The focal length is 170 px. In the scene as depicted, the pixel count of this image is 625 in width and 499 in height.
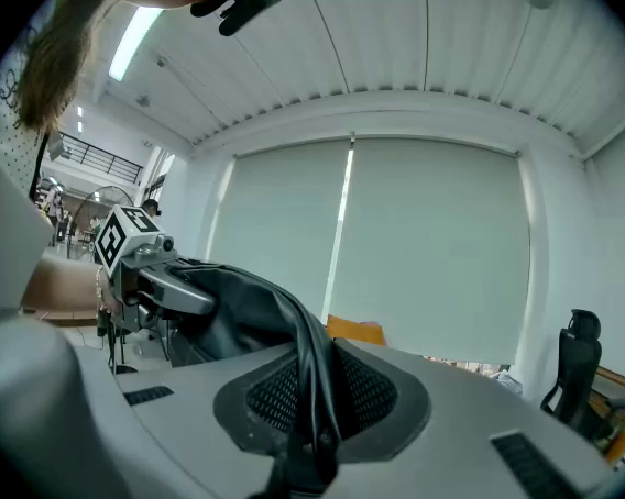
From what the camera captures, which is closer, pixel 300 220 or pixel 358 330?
pixel 358 330

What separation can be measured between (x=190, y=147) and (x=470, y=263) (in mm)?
3849

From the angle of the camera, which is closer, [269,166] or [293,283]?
[293,283]

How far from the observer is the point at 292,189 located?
65.23 inches

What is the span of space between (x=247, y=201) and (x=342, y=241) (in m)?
1.22

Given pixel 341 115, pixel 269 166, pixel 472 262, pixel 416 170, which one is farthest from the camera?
pixel 269 166

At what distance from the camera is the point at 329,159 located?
157.0 centimetres

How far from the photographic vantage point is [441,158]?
1.18 m

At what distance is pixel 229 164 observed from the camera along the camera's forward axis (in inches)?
80.06

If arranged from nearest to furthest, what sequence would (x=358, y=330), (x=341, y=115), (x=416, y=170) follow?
(x=358, y=330)
(x=416, y=170)
(x=341, y=115)

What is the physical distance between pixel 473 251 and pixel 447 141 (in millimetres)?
1108

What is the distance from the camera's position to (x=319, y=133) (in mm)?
1584

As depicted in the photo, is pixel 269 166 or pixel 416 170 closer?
pixel 416 170

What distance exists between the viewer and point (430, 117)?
3.726 feet

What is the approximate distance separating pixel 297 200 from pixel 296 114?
3.247 feet

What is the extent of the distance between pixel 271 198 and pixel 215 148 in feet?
4.55

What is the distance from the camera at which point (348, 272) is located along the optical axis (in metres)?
1.32

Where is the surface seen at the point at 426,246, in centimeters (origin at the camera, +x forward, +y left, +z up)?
(113.6, -89.1, 2.8)

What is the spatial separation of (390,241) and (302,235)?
771 millimetres

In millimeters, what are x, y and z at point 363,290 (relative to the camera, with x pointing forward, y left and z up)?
(1249, -404, -327)

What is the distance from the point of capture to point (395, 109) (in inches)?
48.66

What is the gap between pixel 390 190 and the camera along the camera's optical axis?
4.302 feet

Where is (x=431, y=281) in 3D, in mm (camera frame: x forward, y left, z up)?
(1077, -913, -244)
